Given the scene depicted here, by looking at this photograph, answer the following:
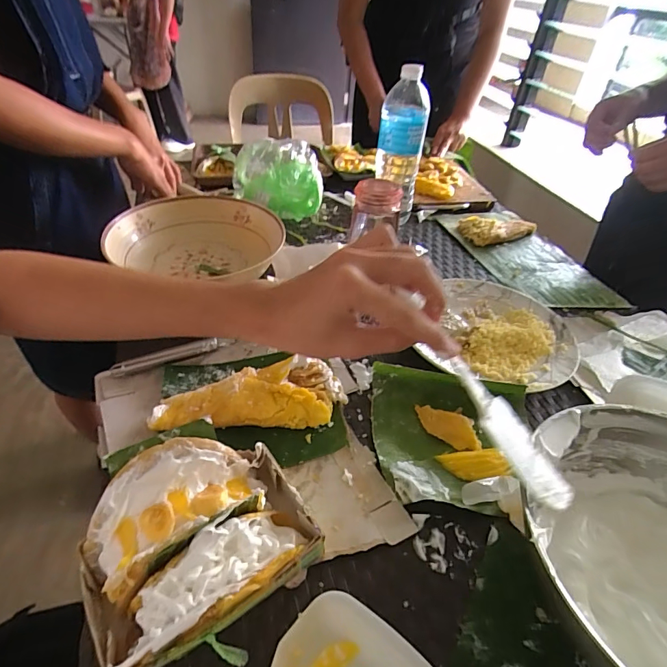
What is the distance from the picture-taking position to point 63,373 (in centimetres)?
82.8

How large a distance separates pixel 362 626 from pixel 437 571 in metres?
0.082

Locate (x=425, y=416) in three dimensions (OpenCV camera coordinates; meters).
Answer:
(0.099, 0.089, 0.455)

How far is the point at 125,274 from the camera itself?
1.139 feet

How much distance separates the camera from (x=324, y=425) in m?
0.438

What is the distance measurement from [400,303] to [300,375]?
224 millimetres

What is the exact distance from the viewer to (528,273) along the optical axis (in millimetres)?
715

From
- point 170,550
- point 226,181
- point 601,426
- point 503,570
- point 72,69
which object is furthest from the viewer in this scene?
point 226,181

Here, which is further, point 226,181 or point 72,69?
point 226,181

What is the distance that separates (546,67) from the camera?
5.270 feet

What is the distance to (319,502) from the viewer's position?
0.380 m

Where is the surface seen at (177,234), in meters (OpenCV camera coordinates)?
(-0.255, -0.162, 0.690)

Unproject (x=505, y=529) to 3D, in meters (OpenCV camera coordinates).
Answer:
(0.151, 0.171, 0.371)

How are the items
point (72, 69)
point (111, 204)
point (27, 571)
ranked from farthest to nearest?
point (27, 571)
point (111, 204)
point (72, 69)

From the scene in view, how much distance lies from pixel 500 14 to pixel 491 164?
0.457m

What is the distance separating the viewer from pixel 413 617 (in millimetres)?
318

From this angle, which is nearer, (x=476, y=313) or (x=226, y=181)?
(x=476, y=313)

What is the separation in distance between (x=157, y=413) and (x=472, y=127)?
1.857 m

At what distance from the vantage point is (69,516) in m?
1.104

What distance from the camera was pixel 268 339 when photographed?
31.9 cm

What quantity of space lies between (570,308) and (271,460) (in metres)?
0.517

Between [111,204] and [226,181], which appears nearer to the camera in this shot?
[111,204]

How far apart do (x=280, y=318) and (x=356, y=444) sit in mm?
183
